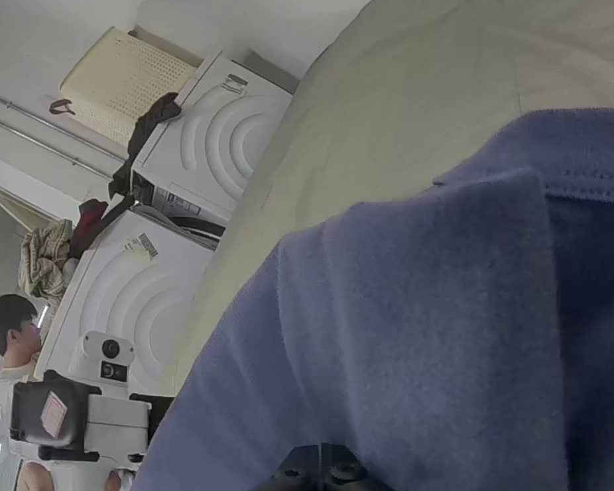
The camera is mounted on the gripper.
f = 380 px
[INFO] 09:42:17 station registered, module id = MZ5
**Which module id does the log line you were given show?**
Module id MZ5

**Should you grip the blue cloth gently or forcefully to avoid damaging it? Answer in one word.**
Gently

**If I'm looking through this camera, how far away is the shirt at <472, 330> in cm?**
about 6.6 centimeters

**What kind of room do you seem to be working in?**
A laundry room

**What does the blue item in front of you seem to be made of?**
It seems to be made of soft fabric.

